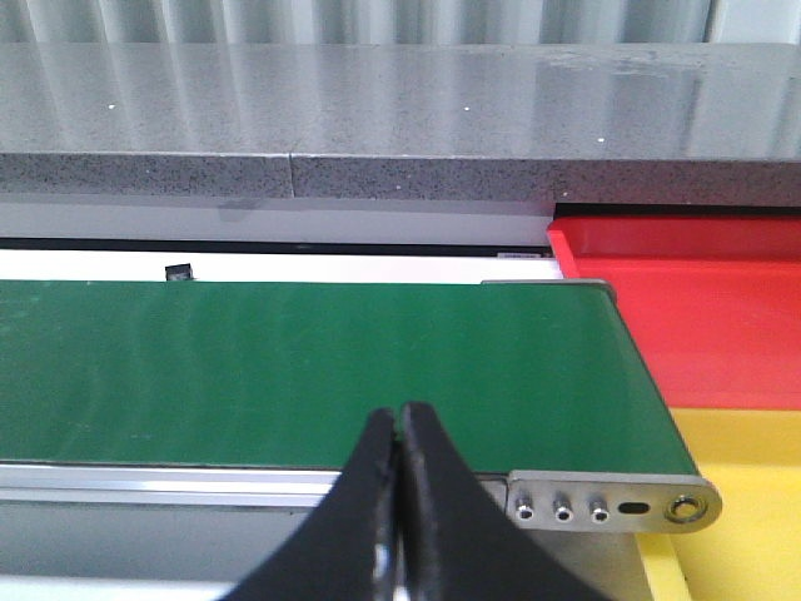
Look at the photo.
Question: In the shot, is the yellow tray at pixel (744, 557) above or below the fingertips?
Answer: below

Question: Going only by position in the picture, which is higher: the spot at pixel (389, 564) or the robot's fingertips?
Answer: the robot's fingertips

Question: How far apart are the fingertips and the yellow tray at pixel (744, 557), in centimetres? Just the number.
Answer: 24.4

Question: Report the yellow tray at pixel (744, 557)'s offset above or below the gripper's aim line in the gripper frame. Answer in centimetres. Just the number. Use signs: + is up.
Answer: -14.3

